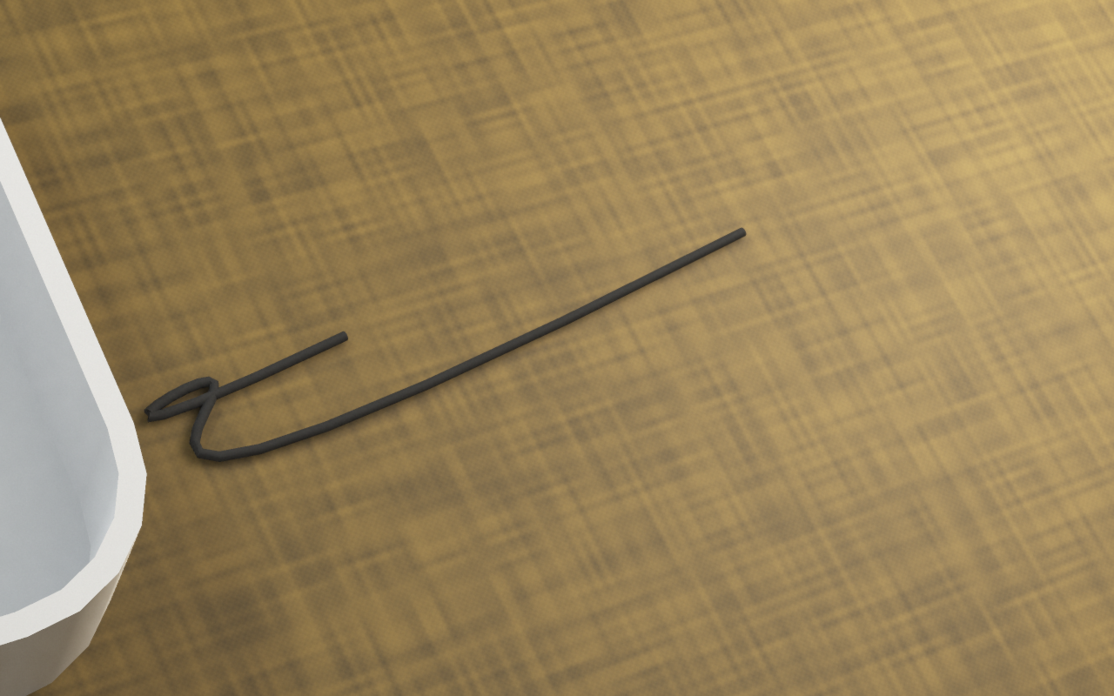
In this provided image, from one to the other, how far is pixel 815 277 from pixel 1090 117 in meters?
0.143

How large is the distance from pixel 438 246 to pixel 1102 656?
0.828 feet

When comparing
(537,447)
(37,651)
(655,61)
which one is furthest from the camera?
(655,61)

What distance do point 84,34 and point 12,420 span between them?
14.5 centimetres

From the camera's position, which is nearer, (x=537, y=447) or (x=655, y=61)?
(x=537, y=447)

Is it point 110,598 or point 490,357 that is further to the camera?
point 490,357

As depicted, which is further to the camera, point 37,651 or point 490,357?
point 490,357

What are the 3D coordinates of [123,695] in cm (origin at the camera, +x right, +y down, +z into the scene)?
(-12.4, 9.9, 79.5)

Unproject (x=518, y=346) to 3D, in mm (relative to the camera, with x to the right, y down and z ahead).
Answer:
(-12, 0, 891)

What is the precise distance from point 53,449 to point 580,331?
17.9 centimetres

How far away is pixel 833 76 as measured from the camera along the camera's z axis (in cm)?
98.9

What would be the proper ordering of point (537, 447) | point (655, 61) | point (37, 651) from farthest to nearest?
1. point (655, 61)
2. point (537, 447)
3. point (37, 651)

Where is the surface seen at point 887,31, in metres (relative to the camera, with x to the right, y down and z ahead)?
(0.119, -0.114, 1.007)

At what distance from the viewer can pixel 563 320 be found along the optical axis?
35.42 inches

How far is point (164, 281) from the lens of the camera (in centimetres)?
86.6

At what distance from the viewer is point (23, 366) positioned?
0.832 meters

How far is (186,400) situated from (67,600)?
110 mm

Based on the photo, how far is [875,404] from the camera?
0.925 meters

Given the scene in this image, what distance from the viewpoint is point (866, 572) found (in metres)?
0.892

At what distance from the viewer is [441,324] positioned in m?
0.889

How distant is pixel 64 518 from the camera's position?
2.668 ft

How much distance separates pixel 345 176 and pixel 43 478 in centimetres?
15.2

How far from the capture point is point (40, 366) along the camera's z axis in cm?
81.7
